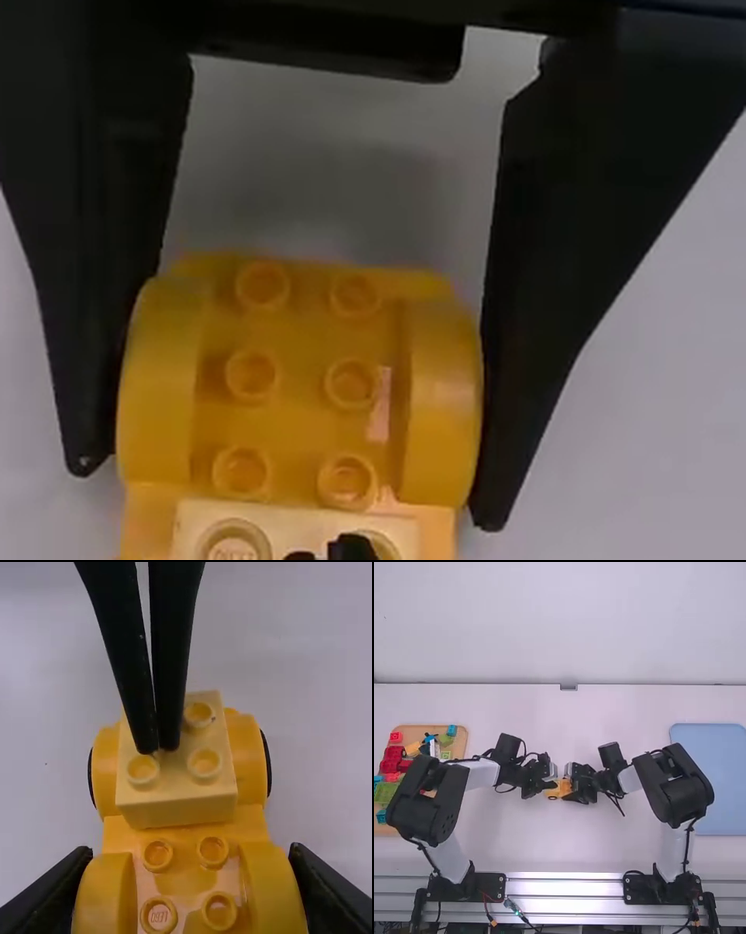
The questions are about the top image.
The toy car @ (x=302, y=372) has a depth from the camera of 128 mm.
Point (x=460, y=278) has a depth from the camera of 172 mm.
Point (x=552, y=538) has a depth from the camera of 149 mm.
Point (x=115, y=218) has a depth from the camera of 122 mm.
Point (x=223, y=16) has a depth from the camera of 136 mm.
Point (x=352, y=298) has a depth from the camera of 134 mm.
